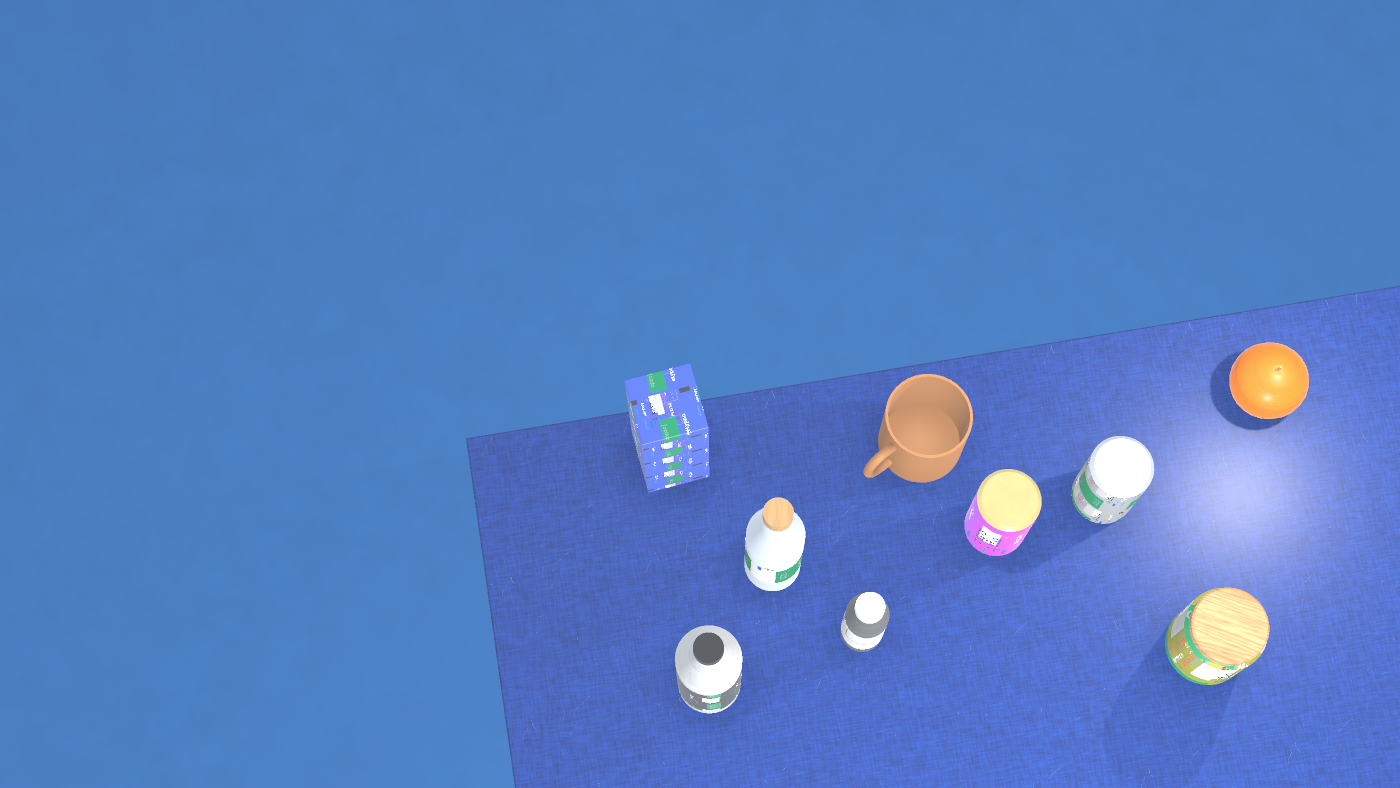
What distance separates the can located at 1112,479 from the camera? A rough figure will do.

7 ft

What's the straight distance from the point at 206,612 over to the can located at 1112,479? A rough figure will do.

5 ft

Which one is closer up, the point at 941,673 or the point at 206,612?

the point at 941,673

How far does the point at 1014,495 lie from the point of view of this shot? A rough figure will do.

7 ft

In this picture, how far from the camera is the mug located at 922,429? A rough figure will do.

7 ft

